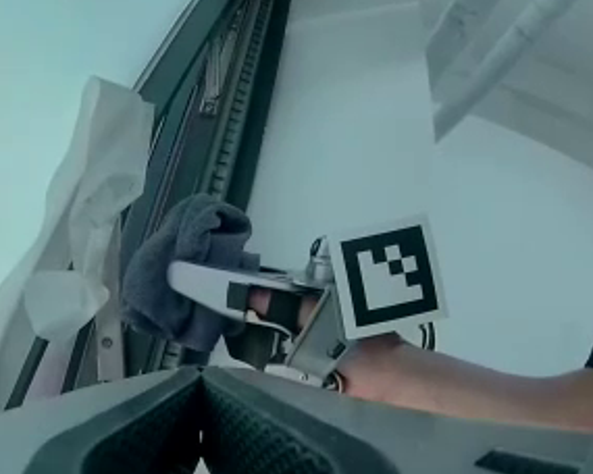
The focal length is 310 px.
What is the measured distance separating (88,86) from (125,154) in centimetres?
8.1

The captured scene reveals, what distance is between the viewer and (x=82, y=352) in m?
0.299

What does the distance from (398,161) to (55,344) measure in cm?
50.4

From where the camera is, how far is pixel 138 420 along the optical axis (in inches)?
2.64

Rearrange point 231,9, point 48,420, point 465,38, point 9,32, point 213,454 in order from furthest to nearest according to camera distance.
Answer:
point 465,38
point 231,9
point 9,32
point 213,454
point 48,420

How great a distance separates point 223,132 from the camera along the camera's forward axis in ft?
1.168

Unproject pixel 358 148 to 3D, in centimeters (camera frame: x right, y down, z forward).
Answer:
(9.1, -12.3, 44.9)

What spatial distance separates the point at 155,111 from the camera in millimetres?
330

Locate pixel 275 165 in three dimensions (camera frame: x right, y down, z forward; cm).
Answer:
(-2.6, -9.6, 41.9)

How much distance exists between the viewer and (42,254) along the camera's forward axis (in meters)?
0.231

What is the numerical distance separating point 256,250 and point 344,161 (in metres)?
0.175

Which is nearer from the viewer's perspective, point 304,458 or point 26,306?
point 304,458

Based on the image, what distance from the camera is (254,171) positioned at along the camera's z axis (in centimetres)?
40.6

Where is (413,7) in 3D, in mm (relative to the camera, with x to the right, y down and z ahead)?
(268, -458, 572)

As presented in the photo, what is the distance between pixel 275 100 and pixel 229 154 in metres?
0.147

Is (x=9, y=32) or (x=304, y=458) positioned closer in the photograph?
(x=304, y=458)

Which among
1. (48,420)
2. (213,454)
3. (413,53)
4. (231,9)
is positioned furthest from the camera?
(413,53)

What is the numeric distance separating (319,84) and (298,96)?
0.145ft

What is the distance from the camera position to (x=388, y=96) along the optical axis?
1.592 feet

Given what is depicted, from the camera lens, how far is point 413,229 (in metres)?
0.195

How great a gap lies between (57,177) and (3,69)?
0.371 ft

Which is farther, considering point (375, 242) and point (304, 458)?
point (375, 242)

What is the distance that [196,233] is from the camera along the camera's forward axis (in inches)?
9.02
